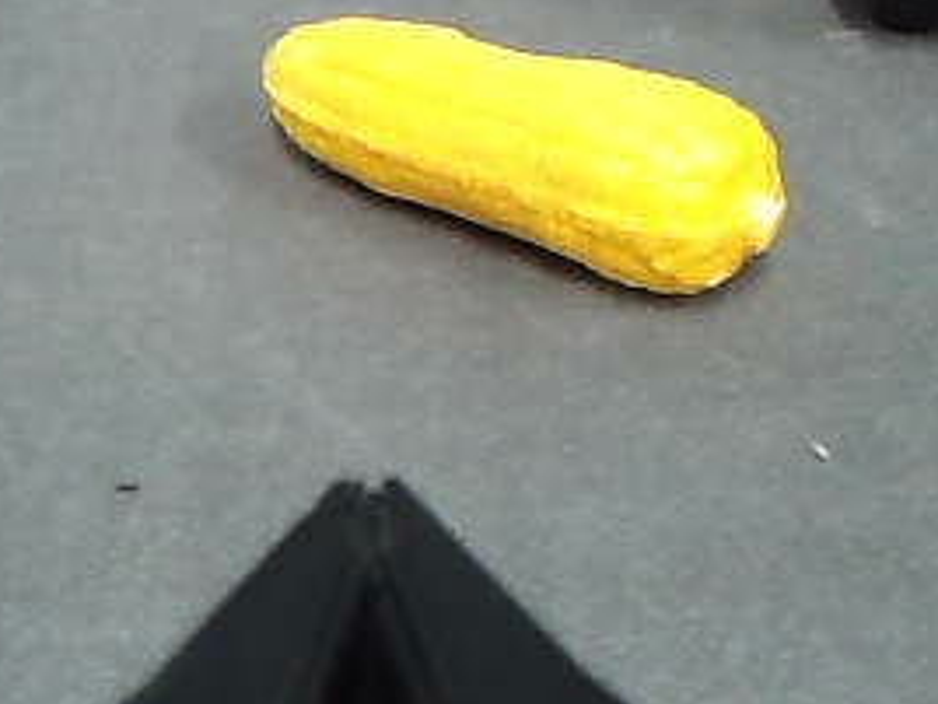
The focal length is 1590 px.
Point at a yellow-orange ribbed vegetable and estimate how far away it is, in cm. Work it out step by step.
Position in the image: (638, 173)
Opposite edges: (495, 225), (550, 59)
Apparent span = sqrt((550 - 495)^2 + (225 - 59)^2) = 175 px
True span ≈ 3.9 cm
Depth = focal length * true span / apparent span = 1590 * 3.9 / 175 = 35.4 cm
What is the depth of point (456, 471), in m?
0.307
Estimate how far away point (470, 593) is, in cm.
10.7
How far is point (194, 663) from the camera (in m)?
0.098
